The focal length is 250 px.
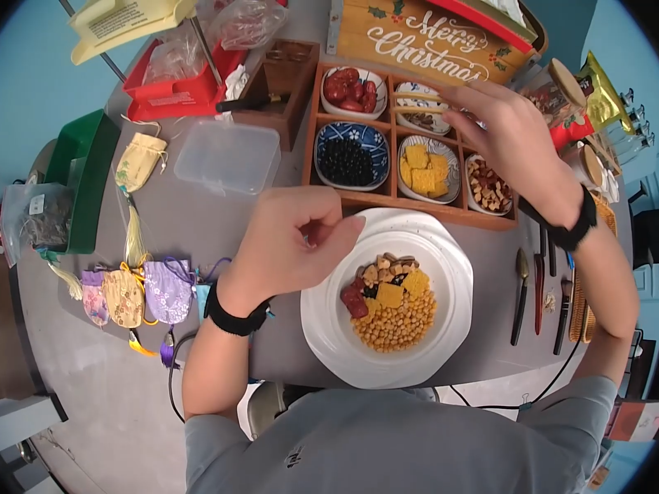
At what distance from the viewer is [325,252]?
0.600 ft

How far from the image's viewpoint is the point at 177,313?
28.6 centimetres

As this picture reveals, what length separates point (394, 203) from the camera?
0.29 metres

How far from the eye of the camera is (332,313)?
0.28 meters

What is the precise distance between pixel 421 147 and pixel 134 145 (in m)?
0.44

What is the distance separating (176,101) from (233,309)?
339 mm

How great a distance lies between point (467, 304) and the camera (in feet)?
0.94

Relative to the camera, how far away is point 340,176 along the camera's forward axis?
30.7cm

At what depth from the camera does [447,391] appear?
106.4 centimetres

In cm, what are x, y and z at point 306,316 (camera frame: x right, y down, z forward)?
(-2.5, 7.6, 27.2)

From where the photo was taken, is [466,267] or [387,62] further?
[387,62]

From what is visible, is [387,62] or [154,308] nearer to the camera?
[154,308]

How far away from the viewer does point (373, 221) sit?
290 millimetres

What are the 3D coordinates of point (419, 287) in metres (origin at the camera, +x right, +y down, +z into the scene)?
(0.117, 0.053, 0.310)

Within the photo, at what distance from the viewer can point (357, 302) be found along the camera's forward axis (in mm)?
280

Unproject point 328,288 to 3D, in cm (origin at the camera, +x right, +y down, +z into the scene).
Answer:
(-0.1, 4.5, 27.5)

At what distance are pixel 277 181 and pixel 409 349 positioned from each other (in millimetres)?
280

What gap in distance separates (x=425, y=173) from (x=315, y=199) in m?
0.20

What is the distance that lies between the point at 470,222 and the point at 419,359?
0.19 m

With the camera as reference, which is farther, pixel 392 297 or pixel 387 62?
pixel 387 62

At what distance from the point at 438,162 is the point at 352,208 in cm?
14.6
